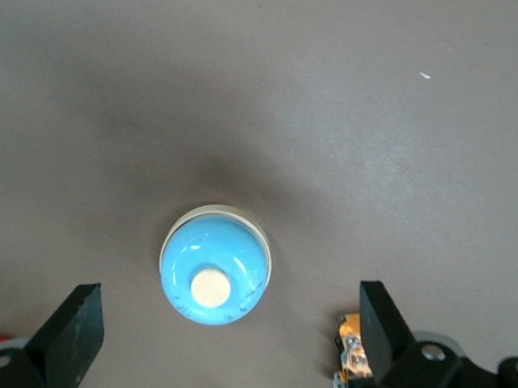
Looking through the camera, the blue bell is about 22.4 centimeters away.
To fit around the blue bell, the fingers should spread 6.1 centimeters.
